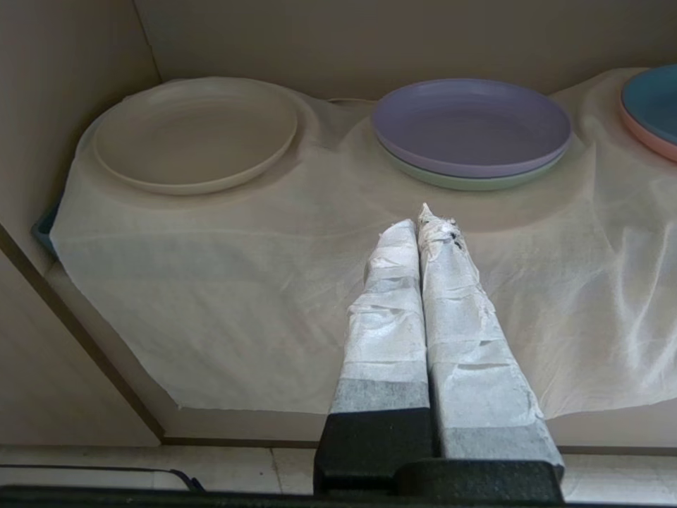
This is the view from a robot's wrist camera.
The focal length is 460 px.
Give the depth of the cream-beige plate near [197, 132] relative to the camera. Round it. 50 centimetres
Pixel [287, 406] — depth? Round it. 57 centimetres
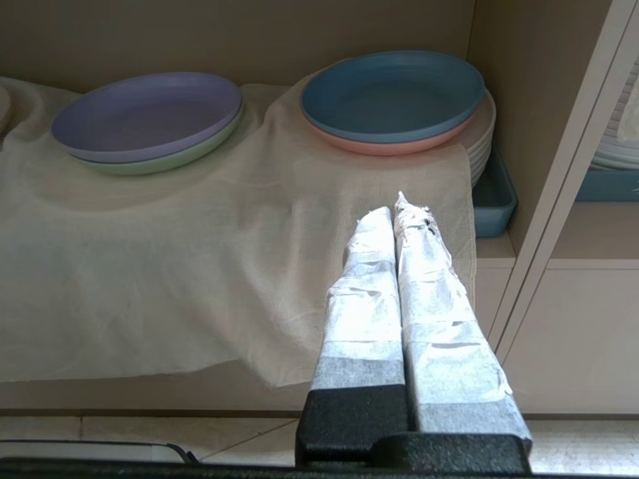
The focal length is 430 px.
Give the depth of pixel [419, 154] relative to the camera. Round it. 40 centimetres
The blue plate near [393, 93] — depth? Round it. 50 centimetres
